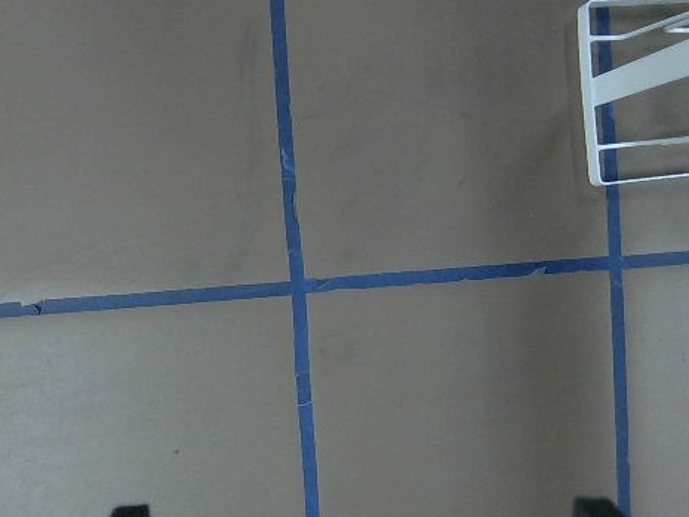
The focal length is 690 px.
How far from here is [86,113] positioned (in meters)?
0.463

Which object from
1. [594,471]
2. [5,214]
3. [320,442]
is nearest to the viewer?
[5,214]

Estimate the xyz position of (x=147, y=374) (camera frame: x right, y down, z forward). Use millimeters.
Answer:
(-138, 81, 475)

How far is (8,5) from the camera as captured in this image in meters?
0.453

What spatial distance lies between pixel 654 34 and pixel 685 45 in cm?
13.1

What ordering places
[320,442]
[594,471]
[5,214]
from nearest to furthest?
[5,214], [320,442], [594,471]

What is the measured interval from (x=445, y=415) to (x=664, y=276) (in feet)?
0.644

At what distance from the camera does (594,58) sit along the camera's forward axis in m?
0.516

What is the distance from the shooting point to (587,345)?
0.525m

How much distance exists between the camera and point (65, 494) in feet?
1.540

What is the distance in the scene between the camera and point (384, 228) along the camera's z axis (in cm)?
49.8

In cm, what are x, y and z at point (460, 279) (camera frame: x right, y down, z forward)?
(8.4, 1.5, 50.8)

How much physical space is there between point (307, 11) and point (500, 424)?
1.081 feet

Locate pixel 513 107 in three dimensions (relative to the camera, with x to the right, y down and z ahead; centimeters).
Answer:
(12.2, -11.0, 51.0)

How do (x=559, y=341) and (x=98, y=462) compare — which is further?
(x=559, y=341)

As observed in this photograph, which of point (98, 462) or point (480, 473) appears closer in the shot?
point (98, 462)

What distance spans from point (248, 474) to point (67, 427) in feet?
0.429

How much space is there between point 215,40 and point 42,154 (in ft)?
0.466

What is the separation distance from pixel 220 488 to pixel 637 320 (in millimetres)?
333

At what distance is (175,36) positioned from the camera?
47.0cm

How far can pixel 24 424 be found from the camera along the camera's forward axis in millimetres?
464

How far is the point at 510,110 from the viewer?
50.9 centimetres

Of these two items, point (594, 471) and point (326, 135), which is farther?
point (594, 471)
